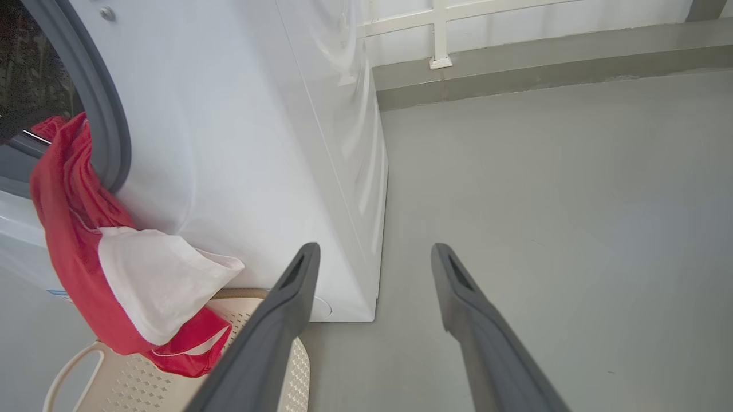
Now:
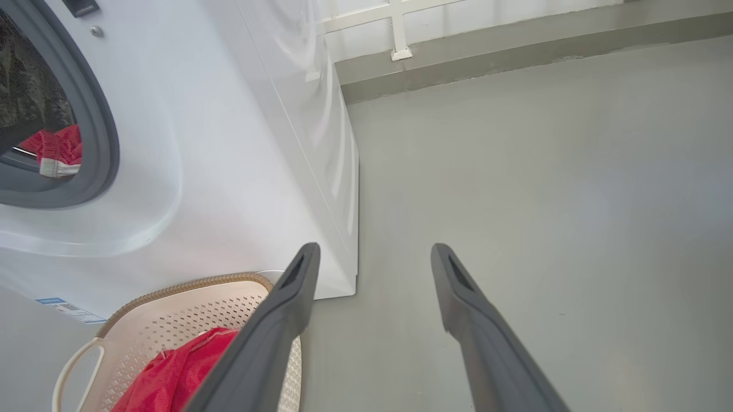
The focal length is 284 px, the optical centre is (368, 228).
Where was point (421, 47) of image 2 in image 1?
[462, 57]
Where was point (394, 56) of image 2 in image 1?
[433, 64]
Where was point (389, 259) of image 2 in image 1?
[413, 283]
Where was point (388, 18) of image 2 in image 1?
[430, 25]
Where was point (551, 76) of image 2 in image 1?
[603, 96]
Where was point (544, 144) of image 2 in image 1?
[595, 169]
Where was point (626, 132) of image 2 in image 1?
[690, 163]
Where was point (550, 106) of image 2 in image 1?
[601, 127]
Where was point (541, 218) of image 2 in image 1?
[590, 253]
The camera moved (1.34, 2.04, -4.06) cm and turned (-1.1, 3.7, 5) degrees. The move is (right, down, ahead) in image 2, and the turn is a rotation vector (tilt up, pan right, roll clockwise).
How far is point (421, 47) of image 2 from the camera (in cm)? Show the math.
Same point in image 1: (462, 57)
Lens distortion: small
With the camera's turn undone = (462, 57) rotated by (1.1, -3.7, -5) degrees = (428, 46)
Parallax in x = 428 - 421 = 7 px, too small to triangulate
Depth ≈ 103.8 cm
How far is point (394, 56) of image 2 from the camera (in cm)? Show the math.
Same point in image 1: (433, 64)
Lens distortion: small
With the camera's turn undone = (433, 64) rotated by (1.1, -3.7, -5) degrees = (400, 54)
Parallax in x = 400 - 394 = 6 px, too small to triangulate
Depth ≈ 97.2 cm
